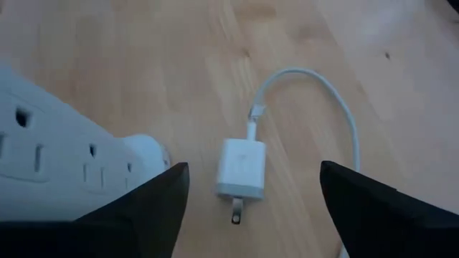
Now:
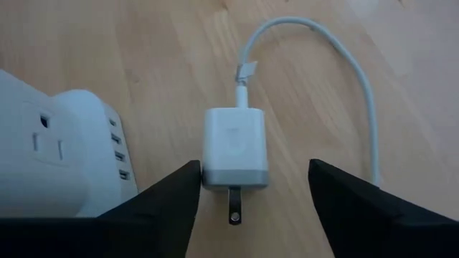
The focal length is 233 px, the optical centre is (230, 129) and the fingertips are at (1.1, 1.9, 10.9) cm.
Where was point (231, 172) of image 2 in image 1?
[236, 186]
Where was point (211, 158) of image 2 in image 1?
[223, 175]
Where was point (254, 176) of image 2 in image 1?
[254, 191]
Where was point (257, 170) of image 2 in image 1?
[256, 187]
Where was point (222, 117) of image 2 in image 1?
[235, 146]
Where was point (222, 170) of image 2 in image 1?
[230, 184]
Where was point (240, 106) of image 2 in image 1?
[249, 139]
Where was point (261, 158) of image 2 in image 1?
[260, 178]
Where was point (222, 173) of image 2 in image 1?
[230, 186]
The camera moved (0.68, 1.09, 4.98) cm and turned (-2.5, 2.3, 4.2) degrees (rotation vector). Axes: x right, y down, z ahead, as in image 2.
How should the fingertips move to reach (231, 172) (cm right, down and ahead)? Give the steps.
In image 1: (236, 186)
Lens distortion: small
Corrected for the turn = (236, 186) rotated by (2.5, -2.3, -4.2) degrees = (230, 175)
Parallax in y = 175 - 172 = 3 px, too small to triangulate
Estimated depth ≈ 11.0 cm
Right of the camera = (x - centre x) · depth / focal length = (231 - 230) · 11.0 / 233 = 0.0 cm
Down from the camera = (y - centre y) · depth / focal length = (172 - 129) · 11.0 / 233 = 2.0 cm
From the fingertips = (right, down, depth) - fingertips = (0.0, 2.0, 11.0) - (1.1, 1.9, 10.9) = (-1.1, 0.1, 0.1) cm
Is that point where the fingertips would close? yes
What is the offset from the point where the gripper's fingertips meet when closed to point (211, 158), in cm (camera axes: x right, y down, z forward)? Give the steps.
In image 1: (223, 175)
Lens distortion: small
Corrected for the turn = (223, 175) rotated by (2.5, -2.3, -4.2) degrees = (217, 165)
Parallax in y = 165 - 158 = 7 px, too small to triangulate
Estimated depth ≈ 11.3 cm
Right of the camera = (x - centre x) · depth / focal length = (211 - 230) · 11.3 / 233 = -0.9 cm
Down from the camera = (y - centre y) · depth / focal length = (158 - 129) · 11.3 / 233 = 1.4 cm
From the fingertips = (right, down, depth) - fingertips = (-0.9, 1.4, 11.3) - (1.1, 1.9, 10.9) = (-2.0, -0.5, 0.4) cm
Is that point where the fingertips would close? maybe
